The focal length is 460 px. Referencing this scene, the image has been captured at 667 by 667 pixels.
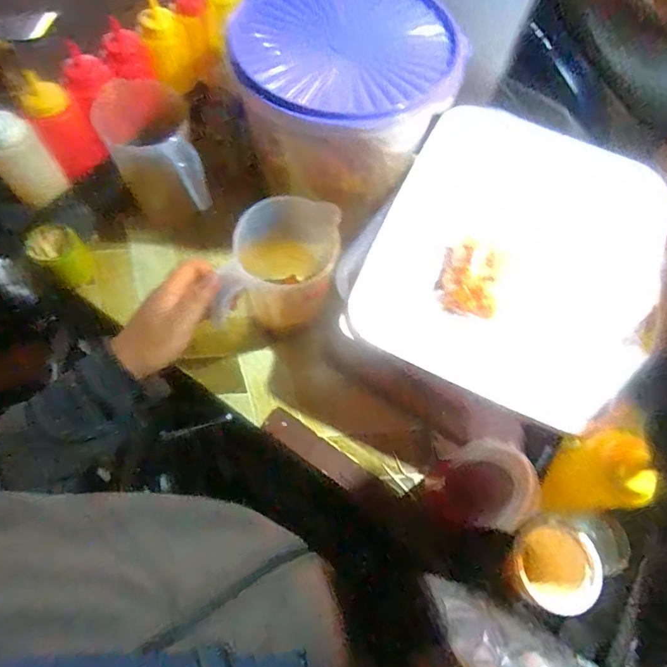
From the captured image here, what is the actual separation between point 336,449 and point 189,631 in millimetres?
300

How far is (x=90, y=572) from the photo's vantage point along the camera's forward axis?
9.91 inches

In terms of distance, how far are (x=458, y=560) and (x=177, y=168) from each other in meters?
0.53

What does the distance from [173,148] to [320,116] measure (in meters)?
0.19

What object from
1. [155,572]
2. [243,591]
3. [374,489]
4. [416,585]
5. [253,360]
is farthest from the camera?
[253,360]

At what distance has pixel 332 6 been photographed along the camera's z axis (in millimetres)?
517

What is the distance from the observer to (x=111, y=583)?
0.26 meters

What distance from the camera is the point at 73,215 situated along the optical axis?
0.62 metres

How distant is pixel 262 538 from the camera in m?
0.37

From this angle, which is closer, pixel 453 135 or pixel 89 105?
pixel 89 105

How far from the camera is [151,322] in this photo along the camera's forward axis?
1.372 feet

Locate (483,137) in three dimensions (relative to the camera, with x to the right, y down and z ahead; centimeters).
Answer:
(19.7, -25.7, 60.5)

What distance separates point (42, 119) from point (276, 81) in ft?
0.95

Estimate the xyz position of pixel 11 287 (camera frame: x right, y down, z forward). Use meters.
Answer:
(-0.419, -0.061, 0.595)

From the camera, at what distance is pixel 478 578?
44.4cm

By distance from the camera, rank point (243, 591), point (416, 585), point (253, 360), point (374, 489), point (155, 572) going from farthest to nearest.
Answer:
point (253, 360), point (374, 489), point (416, 585), point (243, 591), point (155, 572)

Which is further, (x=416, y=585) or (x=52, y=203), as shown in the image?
(x=52, y=203)

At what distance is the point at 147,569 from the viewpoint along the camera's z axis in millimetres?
282

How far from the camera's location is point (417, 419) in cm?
56.4

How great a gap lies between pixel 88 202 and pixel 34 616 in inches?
21.33

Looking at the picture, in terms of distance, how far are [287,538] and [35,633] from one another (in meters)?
0.22

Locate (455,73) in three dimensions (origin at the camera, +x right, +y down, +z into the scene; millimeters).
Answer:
(125, -267, 471)

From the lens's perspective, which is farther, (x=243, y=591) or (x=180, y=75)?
(x=180, y=75)
